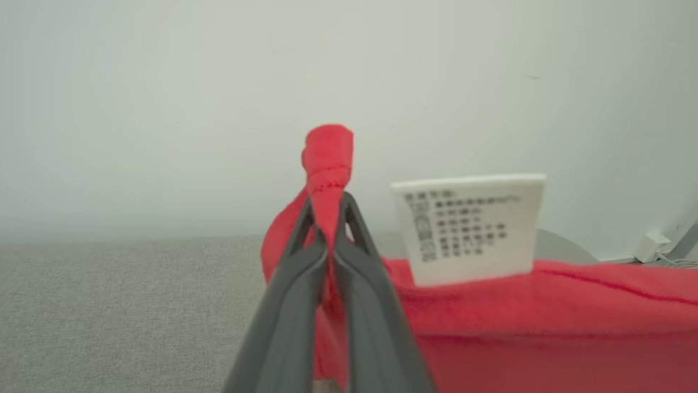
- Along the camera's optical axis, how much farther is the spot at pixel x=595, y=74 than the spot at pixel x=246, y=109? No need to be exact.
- 141mm
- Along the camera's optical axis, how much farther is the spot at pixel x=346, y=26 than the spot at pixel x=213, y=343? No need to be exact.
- 138mm
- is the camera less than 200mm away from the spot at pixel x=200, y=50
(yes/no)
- No
